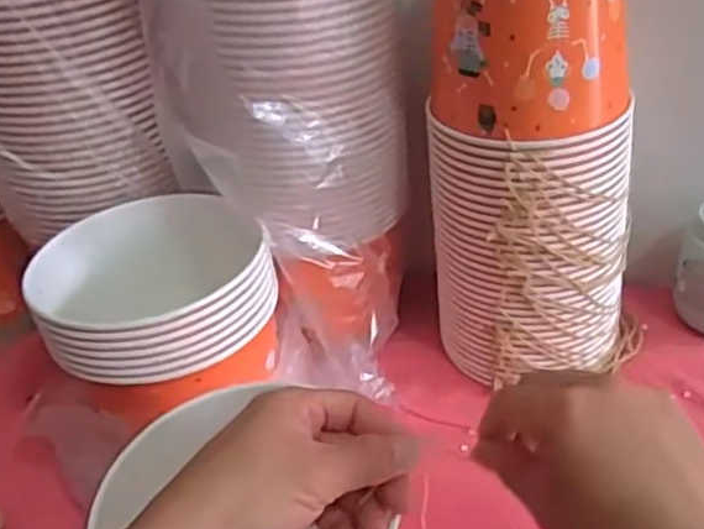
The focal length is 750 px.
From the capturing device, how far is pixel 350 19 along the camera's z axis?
1.682 feet

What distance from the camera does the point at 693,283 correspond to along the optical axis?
0.65 meters

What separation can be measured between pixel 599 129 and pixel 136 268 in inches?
14.84

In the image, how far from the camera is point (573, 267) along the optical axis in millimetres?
574

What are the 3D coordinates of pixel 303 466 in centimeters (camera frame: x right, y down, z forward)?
(-2.2, 9.7, 36.7)

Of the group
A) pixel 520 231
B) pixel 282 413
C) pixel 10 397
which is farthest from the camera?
pixel 10 397

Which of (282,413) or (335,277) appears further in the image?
(335,277)

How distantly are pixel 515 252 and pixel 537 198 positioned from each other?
1.96 inches

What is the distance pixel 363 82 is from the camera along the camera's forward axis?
1.803 feet

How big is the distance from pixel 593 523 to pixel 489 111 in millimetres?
298

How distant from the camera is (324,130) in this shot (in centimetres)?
54.0

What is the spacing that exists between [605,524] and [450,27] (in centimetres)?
35.0

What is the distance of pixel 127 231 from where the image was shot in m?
0.62

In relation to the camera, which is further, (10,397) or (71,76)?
(10,397)

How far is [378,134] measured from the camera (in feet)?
1.93

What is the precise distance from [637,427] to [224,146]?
0.34 meters

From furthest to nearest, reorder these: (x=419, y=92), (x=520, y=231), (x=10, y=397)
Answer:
(x=10, y=397) > (x=419, y=92) > (x=520, y=231)

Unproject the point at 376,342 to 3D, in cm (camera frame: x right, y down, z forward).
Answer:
(2.2, 6.6, 63.8)

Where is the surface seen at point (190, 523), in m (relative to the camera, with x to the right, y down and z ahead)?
(-0.067, 0.111, 0.335)

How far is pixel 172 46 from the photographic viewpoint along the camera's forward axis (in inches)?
20.42

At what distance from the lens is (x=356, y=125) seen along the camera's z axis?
56.1cm

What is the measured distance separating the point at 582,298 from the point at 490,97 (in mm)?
191
